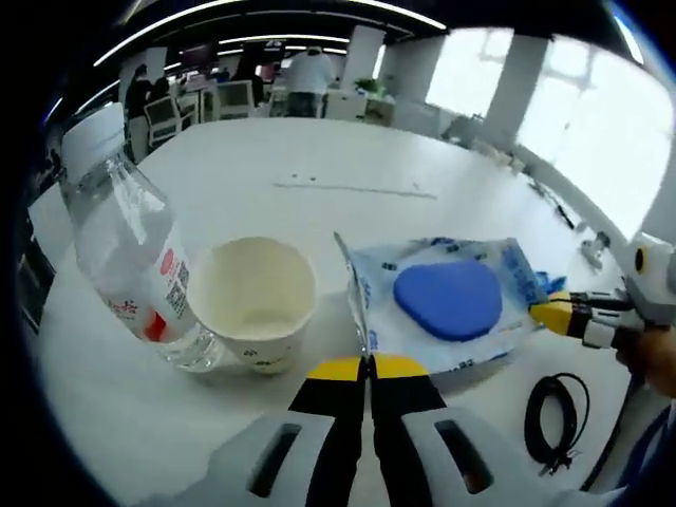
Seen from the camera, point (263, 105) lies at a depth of 188.4cm.
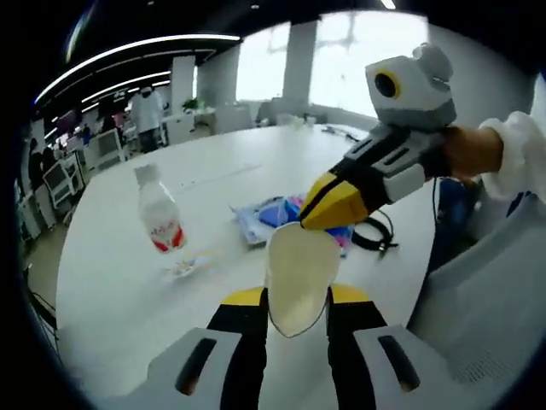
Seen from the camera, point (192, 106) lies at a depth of 265.0cm.
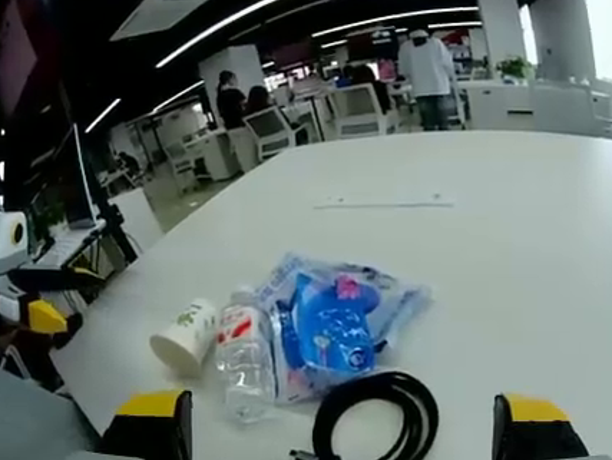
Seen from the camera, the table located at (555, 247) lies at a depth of 31.5cm.
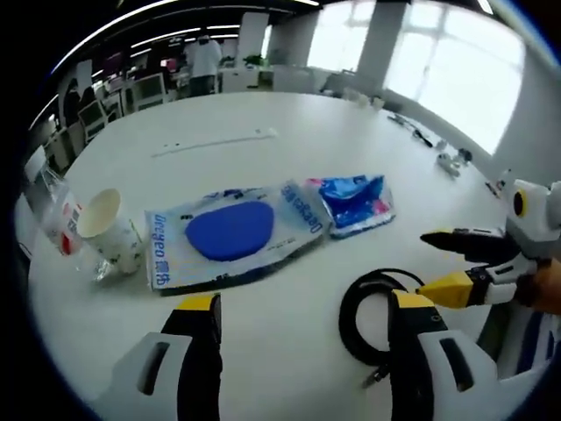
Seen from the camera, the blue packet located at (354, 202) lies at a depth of 26.7cm.
